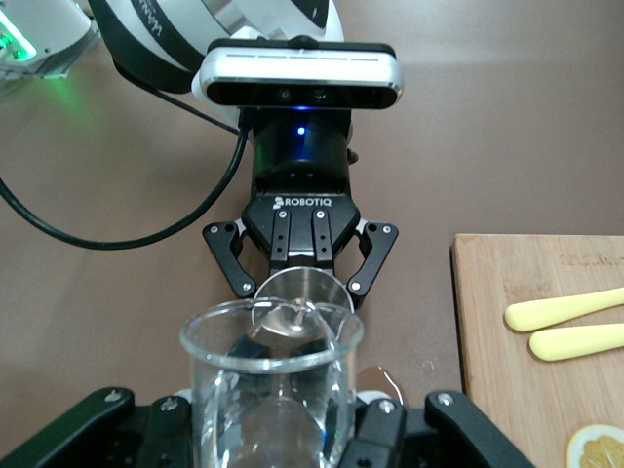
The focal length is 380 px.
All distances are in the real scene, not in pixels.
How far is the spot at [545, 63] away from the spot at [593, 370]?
Roughly 399 millimetres.
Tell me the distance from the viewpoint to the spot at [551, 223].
Roughly 359 millimetres.
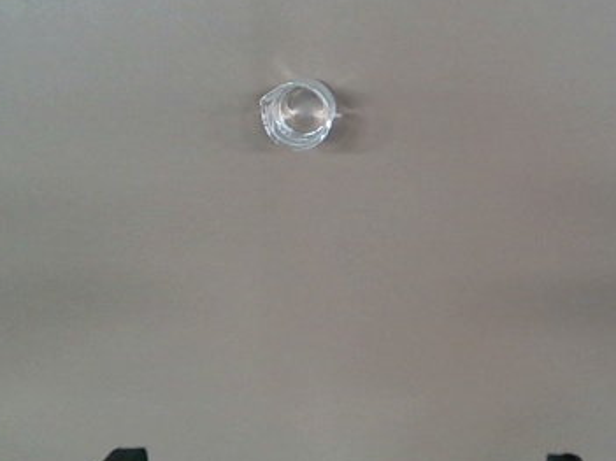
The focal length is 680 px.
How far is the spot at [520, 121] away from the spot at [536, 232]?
Roughly 94 millimetres.
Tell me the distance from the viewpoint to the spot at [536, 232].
Roughly 546 millimetres.
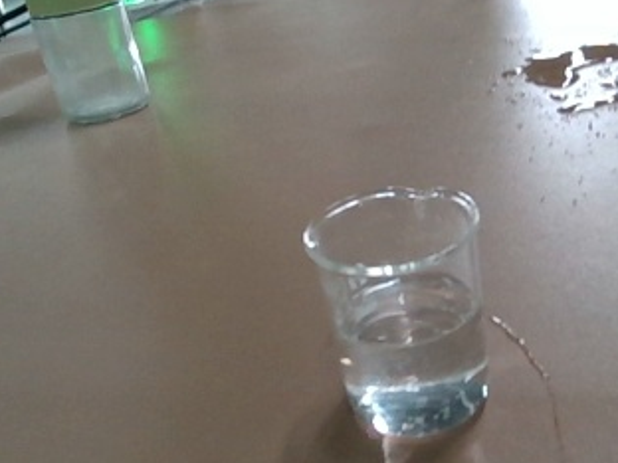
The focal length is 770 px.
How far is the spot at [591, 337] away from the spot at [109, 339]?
Roughly 183 millimetres.
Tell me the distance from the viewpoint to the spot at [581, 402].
Roughly 219 millimetres.
